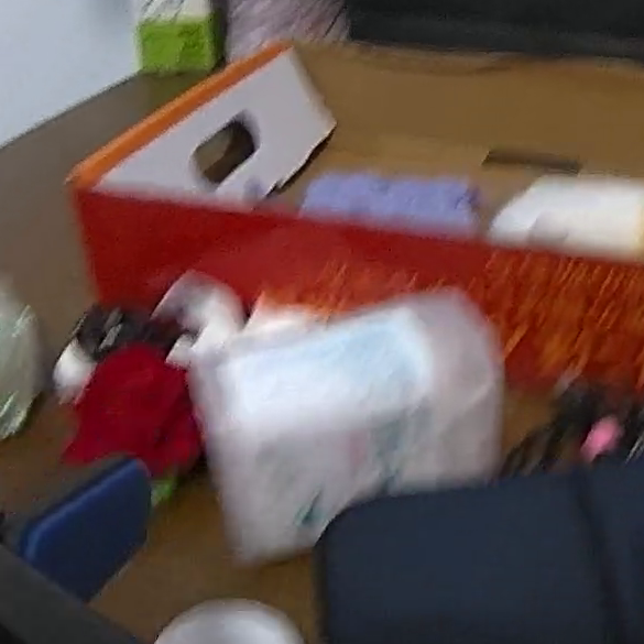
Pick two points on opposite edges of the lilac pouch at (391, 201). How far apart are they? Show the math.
True size ≈ 9.6 cm
Endpoints: (305, 197), (480, 207)
Apparent size = sqrt((480 - 305)^2 + (207 - 197)^2) = 175 px
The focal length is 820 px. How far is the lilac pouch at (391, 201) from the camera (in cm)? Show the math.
Depth = focal length * true size / apparent size = 820 * 9.6 / 175 = 45.0 cm
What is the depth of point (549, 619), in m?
0.189
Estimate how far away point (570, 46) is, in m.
0.572
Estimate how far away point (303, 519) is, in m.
0.235
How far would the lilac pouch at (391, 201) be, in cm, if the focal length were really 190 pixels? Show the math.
Depth = focal length * true size / apparent size = 190 * 9.6 / 175 = 10.4 cm
